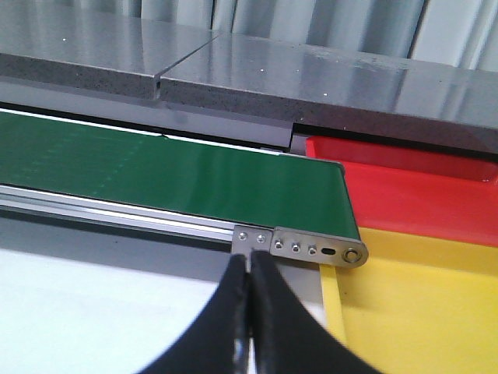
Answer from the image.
How far is the yellow tray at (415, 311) beyond where the jaws currently end, along the gripper axis?
A) 18.8 centimeters B) 36.3 centimeters C) 69.8 centimeters D) 9.8 centimeters
A
State the distance between the gripper fingertips and the green conveyor belt.
A) 50.3 centimeters B) 26.6 centimeters C) 7.5 centimeters D) 14.1 centimeters
B
sideways offset the yellow tray vs gripper
A) right 14.9 centimeters B) left 14.9 centimeters
A
up or down in the picture so the gripper points at the yellow tray
A) down B) up
A
